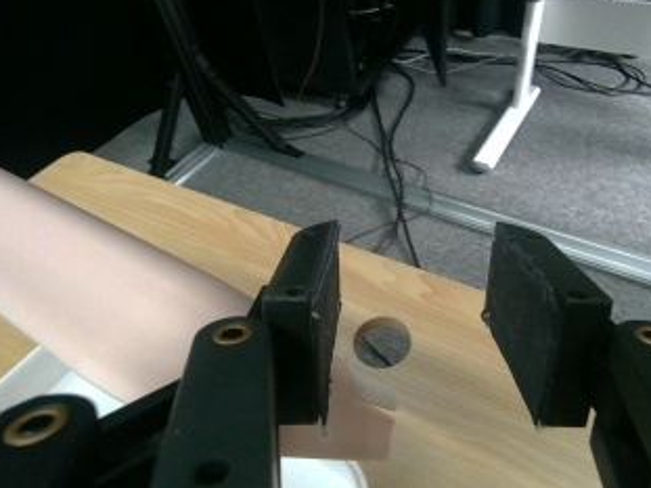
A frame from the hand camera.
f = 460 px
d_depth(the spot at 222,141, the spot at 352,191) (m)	0.22
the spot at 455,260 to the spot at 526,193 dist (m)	0.29
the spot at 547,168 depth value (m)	1.26
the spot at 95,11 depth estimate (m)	1.22
